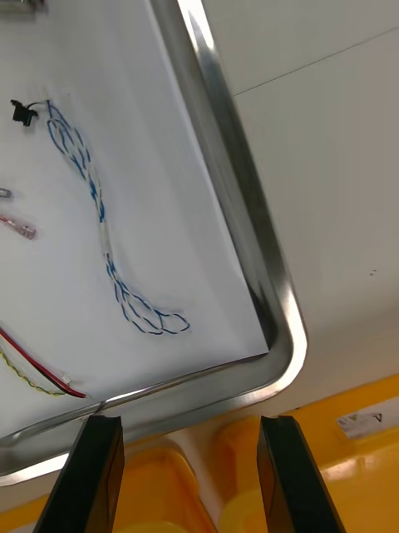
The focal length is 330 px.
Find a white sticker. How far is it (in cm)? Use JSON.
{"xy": [366, 420], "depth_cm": 22.1}
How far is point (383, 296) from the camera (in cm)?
23.3
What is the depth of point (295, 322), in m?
0.201
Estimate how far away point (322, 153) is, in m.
0.206
